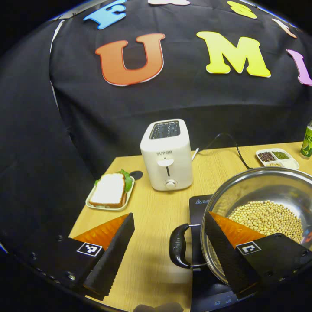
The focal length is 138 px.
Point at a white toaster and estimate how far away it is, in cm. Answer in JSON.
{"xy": [167, 154], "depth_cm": 30.0}
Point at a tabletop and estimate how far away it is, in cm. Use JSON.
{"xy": [152, 216], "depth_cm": 30.0}
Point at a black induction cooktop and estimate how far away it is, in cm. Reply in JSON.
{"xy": [199, 203], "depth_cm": 27.1}
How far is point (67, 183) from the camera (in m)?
0.509
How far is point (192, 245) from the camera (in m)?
0.191
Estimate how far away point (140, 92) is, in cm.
49.4
